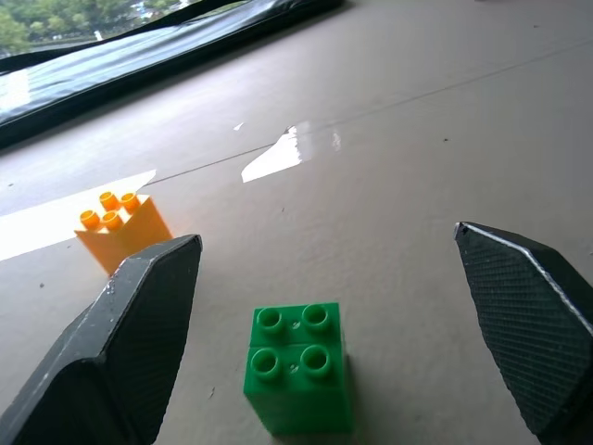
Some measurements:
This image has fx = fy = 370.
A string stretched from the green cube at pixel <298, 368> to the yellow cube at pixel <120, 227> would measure 4.9 in.
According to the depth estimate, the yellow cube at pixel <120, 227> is 7.2 in from the camera.
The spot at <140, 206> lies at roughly 7.5 in from the camera.
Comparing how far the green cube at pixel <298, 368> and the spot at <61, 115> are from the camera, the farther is the spot at <61, 115>.
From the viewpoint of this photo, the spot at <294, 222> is 8.6 in away.
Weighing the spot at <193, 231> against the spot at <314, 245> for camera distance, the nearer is the spot at <314, 245>.
